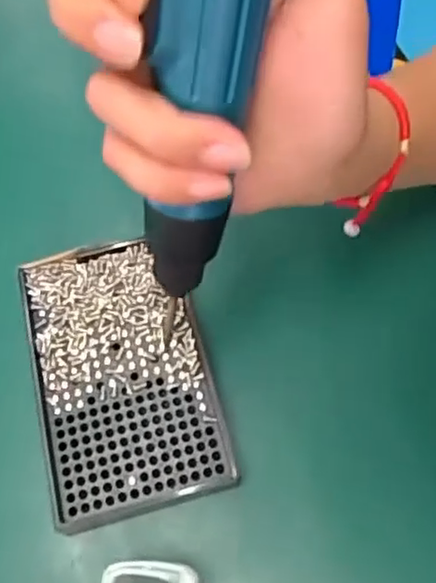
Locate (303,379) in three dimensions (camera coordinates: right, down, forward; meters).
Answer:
(0.046, 0.047, 0.356)

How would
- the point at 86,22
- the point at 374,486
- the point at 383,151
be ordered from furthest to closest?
1. the point at 374,486
2. the point at 383,151
3. the point at 86,22

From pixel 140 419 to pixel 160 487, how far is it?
3.3 centimetres

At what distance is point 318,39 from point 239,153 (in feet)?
0.141

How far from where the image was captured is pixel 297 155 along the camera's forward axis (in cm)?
21.6

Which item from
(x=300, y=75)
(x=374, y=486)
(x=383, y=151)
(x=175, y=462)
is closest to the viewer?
(x=300, y=75)

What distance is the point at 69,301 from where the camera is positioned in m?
0.346

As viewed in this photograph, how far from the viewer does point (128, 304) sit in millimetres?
344

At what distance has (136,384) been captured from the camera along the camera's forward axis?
0.329 metres

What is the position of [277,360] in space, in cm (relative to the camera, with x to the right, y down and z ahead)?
(3.2, 3.7, 35.7)

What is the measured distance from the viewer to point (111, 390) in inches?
12.94

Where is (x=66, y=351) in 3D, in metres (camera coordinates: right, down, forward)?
(-0.082, 0.031, 0.336)

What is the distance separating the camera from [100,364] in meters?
0.334

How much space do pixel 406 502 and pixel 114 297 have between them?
0.620ft

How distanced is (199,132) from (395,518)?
250mm

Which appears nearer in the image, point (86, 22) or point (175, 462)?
point (86, 22)

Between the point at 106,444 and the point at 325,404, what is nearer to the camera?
the point at 106,444

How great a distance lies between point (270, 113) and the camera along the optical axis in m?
0.204

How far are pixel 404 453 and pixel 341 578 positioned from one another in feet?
0.229

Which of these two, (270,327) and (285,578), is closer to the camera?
(285,578)

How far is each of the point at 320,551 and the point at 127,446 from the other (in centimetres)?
11.1

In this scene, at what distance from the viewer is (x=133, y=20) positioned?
16.5 centimetres

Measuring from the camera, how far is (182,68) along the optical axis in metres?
0.182
